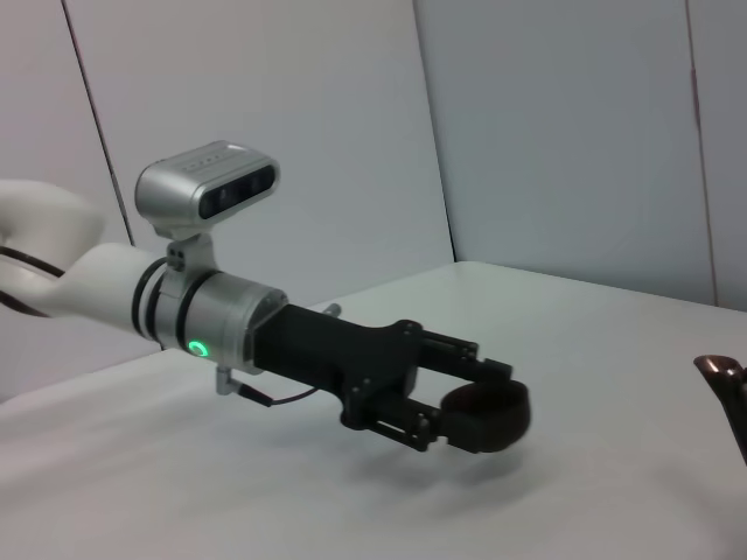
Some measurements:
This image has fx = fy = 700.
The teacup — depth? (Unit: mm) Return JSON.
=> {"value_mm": 380}
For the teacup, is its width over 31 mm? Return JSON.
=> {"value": true}
